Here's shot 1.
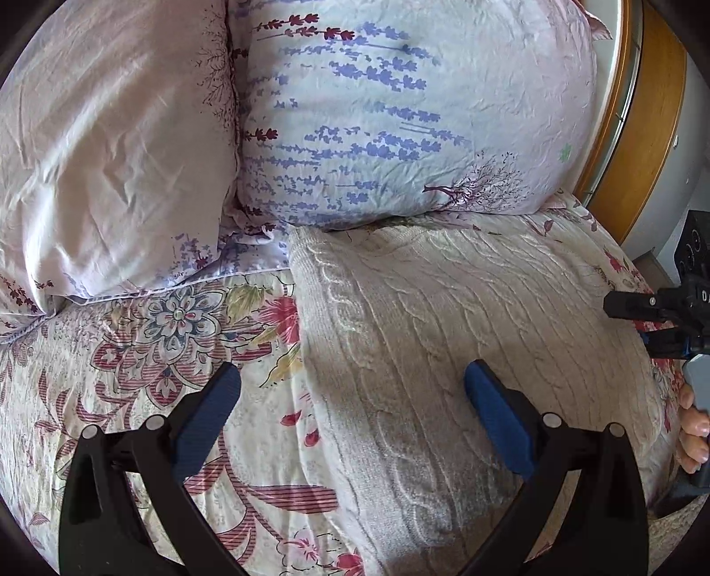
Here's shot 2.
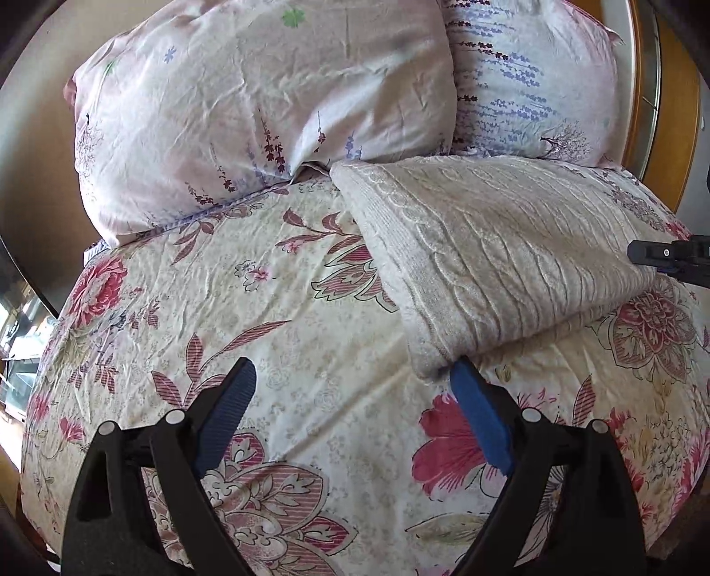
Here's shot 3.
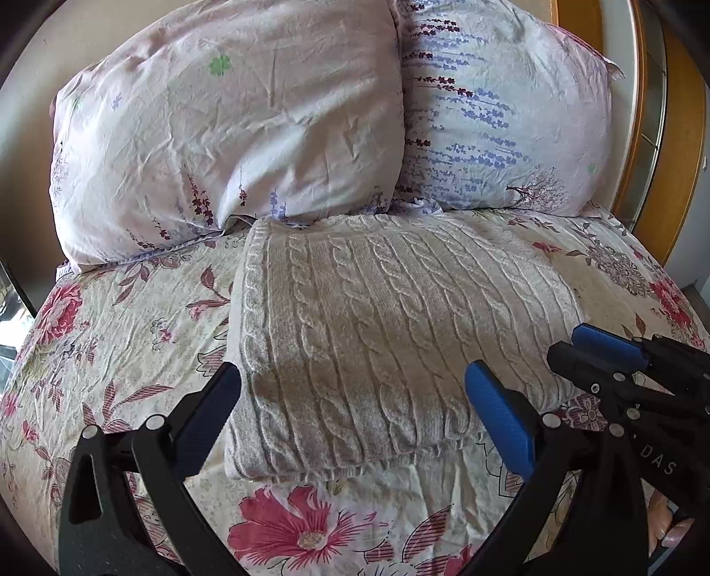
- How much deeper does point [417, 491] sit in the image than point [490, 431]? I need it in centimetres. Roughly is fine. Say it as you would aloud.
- three centimetres
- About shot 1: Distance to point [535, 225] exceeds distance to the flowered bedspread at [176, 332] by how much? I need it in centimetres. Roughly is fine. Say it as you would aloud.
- thirteen centimetres
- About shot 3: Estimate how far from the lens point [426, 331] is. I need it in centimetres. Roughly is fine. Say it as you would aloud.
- fourteen centimetres
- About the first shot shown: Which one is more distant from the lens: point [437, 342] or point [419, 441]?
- point [437, 342]
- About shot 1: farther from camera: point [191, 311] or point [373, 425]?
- point [191, 311]
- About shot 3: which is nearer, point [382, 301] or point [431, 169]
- point [382, 301]
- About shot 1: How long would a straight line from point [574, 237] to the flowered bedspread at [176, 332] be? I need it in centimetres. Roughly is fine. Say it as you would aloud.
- forty-seven centimetres
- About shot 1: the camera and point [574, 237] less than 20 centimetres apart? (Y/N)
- N
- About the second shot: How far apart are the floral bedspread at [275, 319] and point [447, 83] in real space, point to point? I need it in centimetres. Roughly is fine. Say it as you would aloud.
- thirty-two centimetres
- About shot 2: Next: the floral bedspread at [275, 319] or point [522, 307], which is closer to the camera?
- point [522, 307]
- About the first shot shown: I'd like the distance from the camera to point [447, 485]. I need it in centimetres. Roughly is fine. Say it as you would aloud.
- seven centimetres
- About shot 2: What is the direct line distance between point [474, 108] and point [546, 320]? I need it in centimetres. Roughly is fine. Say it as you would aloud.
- thirty-two centimetres
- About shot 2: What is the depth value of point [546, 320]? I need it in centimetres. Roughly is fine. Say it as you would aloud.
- eleven centimetres
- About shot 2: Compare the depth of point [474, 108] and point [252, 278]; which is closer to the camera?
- point [252, 278]
